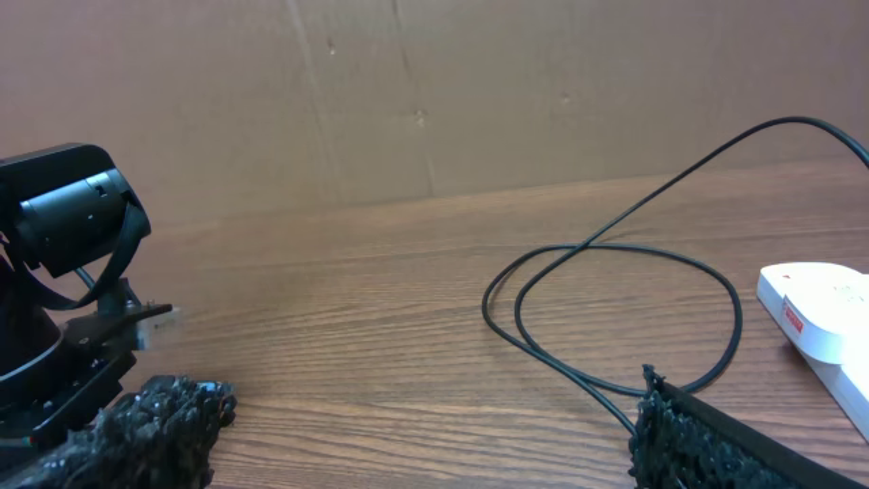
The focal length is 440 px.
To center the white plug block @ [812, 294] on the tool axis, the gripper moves 24.5 centimeters to the right and 7.6 centimeters down.
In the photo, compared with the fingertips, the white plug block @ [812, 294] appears higher.
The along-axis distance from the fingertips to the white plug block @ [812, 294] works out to 17.2 centimeters.
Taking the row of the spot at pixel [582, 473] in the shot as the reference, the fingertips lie above it.
